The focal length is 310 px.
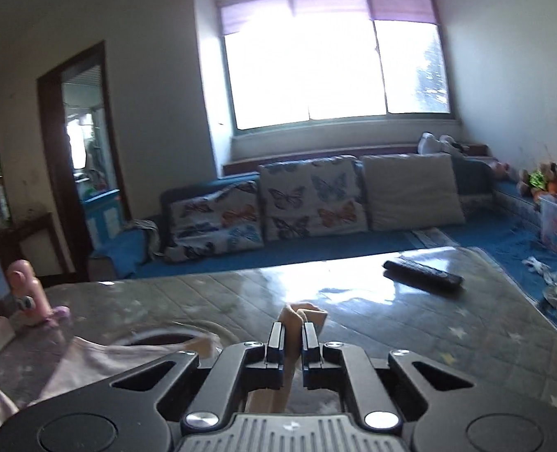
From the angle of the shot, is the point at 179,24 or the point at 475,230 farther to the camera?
the point at 179,24

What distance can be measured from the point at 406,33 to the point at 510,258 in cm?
234.4

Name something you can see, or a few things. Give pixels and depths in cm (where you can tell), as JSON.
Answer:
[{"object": "black remote", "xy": [423, 278], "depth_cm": 50.1}, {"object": "garment", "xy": [98, 362], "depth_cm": 40.0}, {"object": "sleeve", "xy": [301, 315]}, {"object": "pink toy", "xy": [30, 293]}]

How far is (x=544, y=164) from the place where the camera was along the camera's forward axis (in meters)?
1.226

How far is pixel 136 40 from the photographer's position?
185.1cm

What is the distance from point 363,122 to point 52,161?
2.859 metres

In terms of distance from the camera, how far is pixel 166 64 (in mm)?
1907

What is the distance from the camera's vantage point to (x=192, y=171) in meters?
2.140

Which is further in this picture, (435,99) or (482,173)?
(435,99)

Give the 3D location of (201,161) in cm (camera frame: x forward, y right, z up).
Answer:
(212.2, -55.3, 47.3)

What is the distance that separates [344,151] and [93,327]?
219.9cm

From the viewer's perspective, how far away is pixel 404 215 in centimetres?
173.1

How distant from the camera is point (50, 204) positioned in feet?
7.588

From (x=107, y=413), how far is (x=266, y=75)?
2934mm

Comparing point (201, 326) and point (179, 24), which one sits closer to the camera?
point (201, 326)

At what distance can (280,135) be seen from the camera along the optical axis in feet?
8.600

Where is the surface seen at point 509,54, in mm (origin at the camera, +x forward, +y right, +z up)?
(1374, 1521, 1231)

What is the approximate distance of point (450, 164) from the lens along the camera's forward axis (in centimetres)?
174.0
